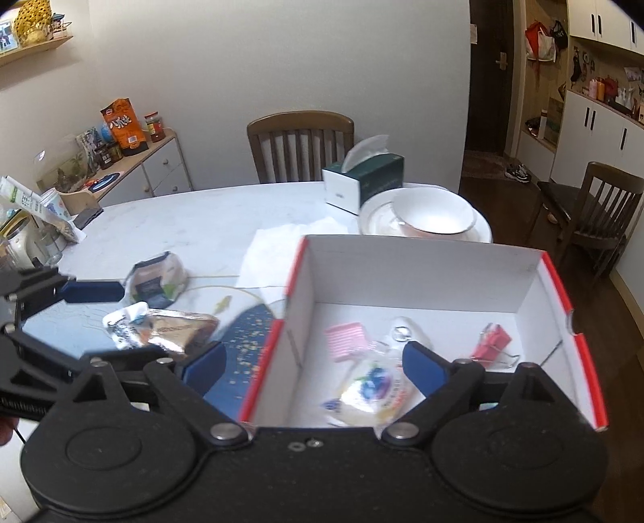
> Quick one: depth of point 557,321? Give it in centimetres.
22.6
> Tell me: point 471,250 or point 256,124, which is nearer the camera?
point 471,250
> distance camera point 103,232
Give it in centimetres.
61.6
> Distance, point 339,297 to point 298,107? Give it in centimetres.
101.5
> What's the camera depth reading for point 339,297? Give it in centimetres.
37.5
